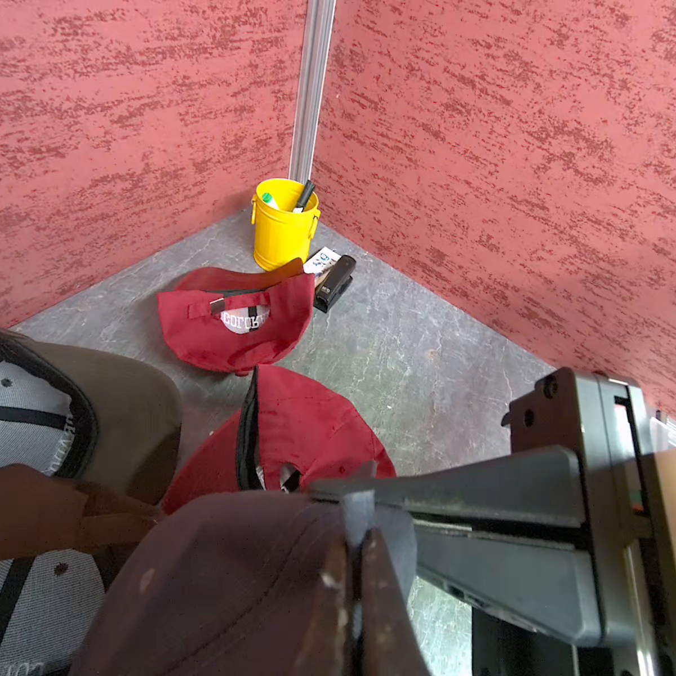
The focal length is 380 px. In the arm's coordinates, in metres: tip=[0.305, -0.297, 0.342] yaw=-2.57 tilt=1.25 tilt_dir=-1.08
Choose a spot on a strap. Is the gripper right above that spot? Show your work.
Strap: at (17, 512)
Going straight down, the gripper lands at: (356, 550)
Error right in the picture ≈ -0.175 m
Error up in the picture ≈ 0.061 m
Picture right, in the arm's axes = (cos(yaw), sin(yaw)) = (cos(-2.57), sin(-2.57)) = (-0.841, -0.541)
Picture up, in the arm's axes = (-sin(yaw), cos(yaw)) = (0.541, -0.841)
Move = error right × picture right + error up × picture up = -0.175 × (-0.841, -0.541) + 0.061 × (0.541, -0.841) = (0.180, 0.043) m
Goal = tip + move = (0.305, -0.297) + (0.180, 0.043) = (0.485, -0.254) m
Distance to move = √(0.180² + 0.043²) = 0.185 m
Lined up (within 0.02 m)? 0.185 ≥ 0.02, so no
